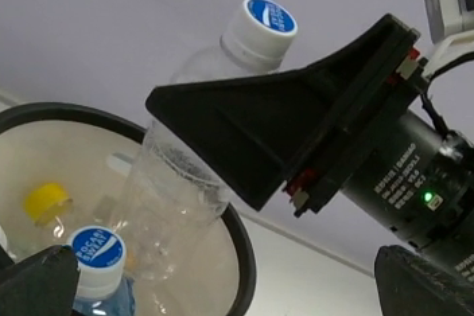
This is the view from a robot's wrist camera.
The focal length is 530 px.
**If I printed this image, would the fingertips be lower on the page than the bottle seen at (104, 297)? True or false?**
False

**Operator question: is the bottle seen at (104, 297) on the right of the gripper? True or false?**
False

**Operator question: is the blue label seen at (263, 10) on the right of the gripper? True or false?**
True

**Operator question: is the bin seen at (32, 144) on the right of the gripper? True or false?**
False

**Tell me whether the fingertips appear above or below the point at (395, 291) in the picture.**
Above

